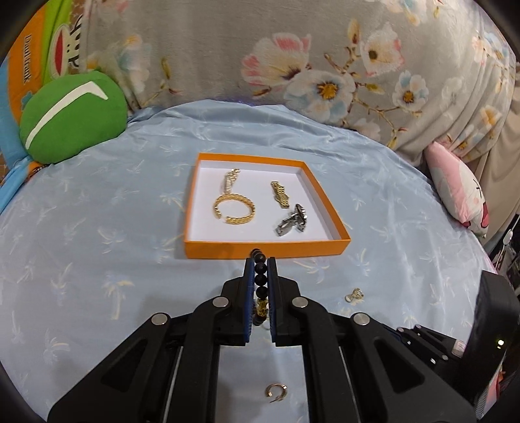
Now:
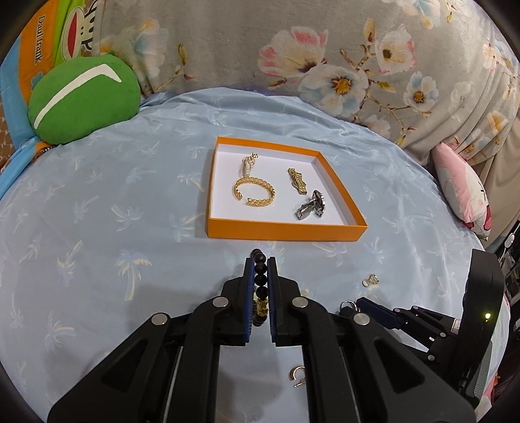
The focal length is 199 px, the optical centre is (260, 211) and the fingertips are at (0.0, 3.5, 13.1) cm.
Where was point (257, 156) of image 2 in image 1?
[239, 171]
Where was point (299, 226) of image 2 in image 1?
[279, 243]
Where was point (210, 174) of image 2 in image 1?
[191, 193]
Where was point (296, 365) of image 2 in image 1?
[271, 383]
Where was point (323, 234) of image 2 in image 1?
[304, 250]
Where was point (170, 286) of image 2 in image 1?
[152, 306]
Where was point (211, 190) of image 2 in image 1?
[191, 210]
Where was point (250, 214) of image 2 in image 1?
[229, 233]
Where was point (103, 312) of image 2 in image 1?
[93, 330]
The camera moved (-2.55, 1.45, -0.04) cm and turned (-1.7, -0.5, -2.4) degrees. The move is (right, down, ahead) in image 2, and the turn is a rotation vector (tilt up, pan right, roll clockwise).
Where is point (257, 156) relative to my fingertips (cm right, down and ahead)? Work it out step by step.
In image 1: (239, 171)
Lens distortion: small
Corrected for the turn = (239, 171) rotated by (1.7, 0.5, 2.4) degrees = (242, 164)
Parallax in x = 242 - 257 = -15 px
Pixels from centre = 242 - 260 = -18 px
Depth = (focal length * move right - pixels from centre * move ahead) / parallax = (199 * (-2.55) - (-18) * (-0.04)) / (-15) = (-507.45 - 0.72) / (-15) = -508.17 / (-15) = 33.9 cm
Right of the camera ≈ -0.4 cm
Down from the camera ≈ -9.5 cm
Offset = (right, down, depth) - fingertips = (-0.4, -9.5, 33.9) - (0.0, 3.5, 13.1) = (-0.4, -13.0, 20.8) cm
Would closing now pinch that exact spot? no
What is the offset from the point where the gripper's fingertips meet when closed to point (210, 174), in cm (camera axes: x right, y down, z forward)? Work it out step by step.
In image 1: (191, 193)
Lens distortion: too large to triangulate
Depth ≈ 29.7 cm
Right of the camera ≈ -7.6 cm
Down from the camera ≈ -5.7 cm
Offset = (right, down, depth) - fingertips = (-7.6, -5.7, 29.7) - (0.0, 3.5, 13.1) = (-7.6, -9.2, 16.6) cm
Would closing now pinch that exact spot? no
